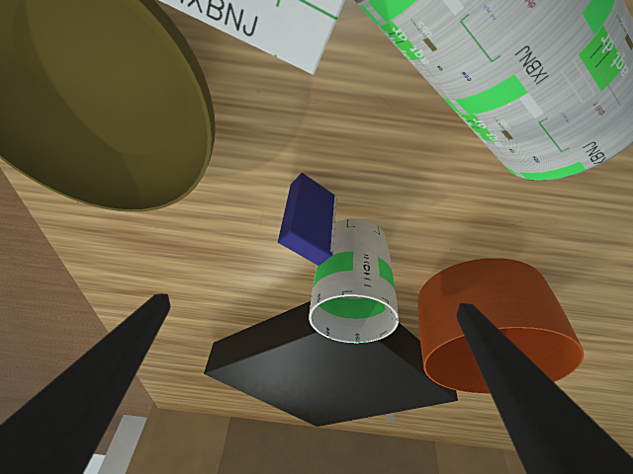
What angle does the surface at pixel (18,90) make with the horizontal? 34 degrees
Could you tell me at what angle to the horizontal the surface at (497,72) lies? 20 degrees
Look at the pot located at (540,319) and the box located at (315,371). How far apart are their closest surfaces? 1 inch
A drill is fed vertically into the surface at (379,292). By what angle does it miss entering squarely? 90 degrees
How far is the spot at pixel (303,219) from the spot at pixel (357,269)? 2 inches
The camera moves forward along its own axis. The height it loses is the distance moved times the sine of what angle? 45 degrees
